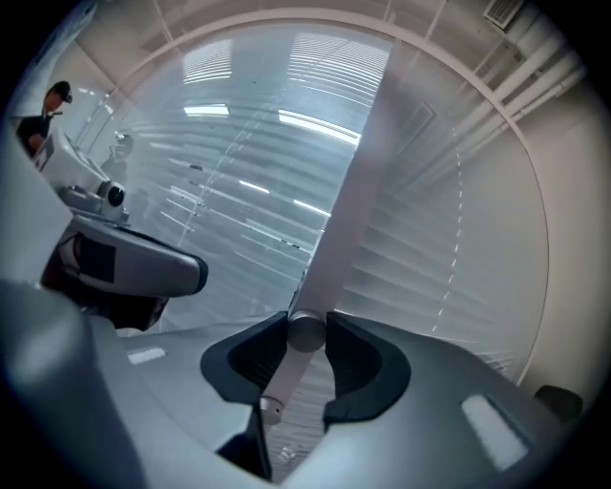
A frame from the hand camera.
> Out of pixel <313, 221> and the white tilt wand at <329, 239>, which is closer in? Format: JSON
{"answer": "white tilt wand at <329, 239>"}
> What's the depth of pixel <284, 129> in this frame in millimetres? Format: JSON
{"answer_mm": 170}
> Check whether the distance from the camera to pixel <242, 296> exceeds 290 mm. Format: JSON
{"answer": false}
> In terms of depth, which comes first from the camera: pixel <308, 335> or pixel <338, 165>? Format: JSON
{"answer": "pixel <308, 335>"}
> What's the camera's distance to pixel <409, 141> in millimetres? Format: JSON
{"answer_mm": 164}
> How far does the white tilt wand at <329, 239> sit from pixel <313, 221> in millimetres? Format: JSON
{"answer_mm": 48}
> is pixel <321, 181> further away than 80 mm from cam
Format: JSON
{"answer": true}
